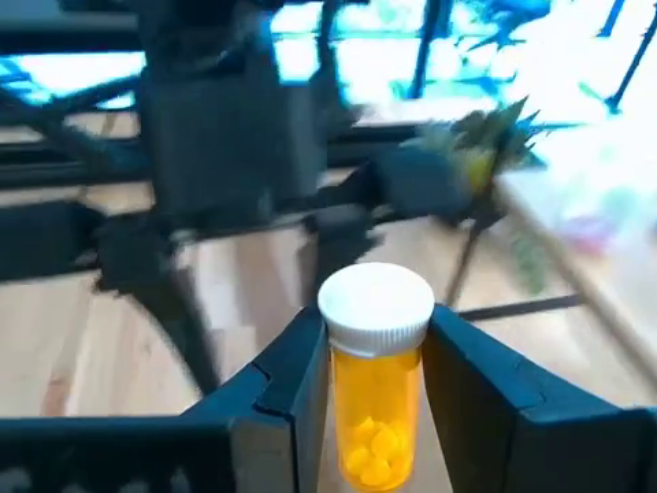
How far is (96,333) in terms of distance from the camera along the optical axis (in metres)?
0.35

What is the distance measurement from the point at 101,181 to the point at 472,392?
0.51 m

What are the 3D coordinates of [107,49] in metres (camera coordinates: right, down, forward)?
(-0.373, -0.332, 0.749)

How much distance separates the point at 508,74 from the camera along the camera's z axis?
306.5 centimetres

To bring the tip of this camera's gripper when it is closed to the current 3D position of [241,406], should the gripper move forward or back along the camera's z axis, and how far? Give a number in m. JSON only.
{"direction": "back", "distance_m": 0.048}

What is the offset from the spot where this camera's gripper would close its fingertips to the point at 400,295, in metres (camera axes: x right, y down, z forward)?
(0.004, -0.008, -0.008)

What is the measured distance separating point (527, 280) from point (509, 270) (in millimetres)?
18

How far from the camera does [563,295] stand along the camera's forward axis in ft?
1.32

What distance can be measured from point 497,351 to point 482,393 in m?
0.01

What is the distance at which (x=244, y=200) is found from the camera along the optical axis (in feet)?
0.59

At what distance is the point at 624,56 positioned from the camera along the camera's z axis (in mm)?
3097

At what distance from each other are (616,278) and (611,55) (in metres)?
3.82

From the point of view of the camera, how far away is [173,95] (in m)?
0.16

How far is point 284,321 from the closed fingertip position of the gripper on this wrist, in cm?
26.7

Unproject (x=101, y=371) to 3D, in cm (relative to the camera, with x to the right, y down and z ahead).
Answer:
(-16.5, 9.1, 32.4)

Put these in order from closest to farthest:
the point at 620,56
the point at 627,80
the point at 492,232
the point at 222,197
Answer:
the point at 222,197 → the point at 492,232 → the point at 627,80 → the point at 620,56

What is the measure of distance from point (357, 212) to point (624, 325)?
129 millimetres

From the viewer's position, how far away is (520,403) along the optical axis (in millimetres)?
61

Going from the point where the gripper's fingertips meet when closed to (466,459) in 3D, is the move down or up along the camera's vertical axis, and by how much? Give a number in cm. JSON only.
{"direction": "down", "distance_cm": 1.8}

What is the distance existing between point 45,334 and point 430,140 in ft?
1.23

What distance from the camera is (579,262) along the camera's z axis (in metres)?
0.22

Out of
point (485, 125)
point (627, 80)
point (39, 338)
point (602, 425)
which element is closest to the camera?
point (602, 425)

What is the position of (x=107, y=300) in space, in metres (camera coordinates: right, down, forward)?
(-0.185, 0.045, 0.372)

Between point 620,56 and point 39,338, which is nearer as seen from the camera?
point 39,338

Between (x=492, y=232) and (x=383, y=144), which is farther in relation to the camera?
(x=383, y=144)

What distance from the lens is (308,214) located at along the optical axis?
0.20m

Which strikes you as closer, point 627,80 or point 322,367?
point 322,367
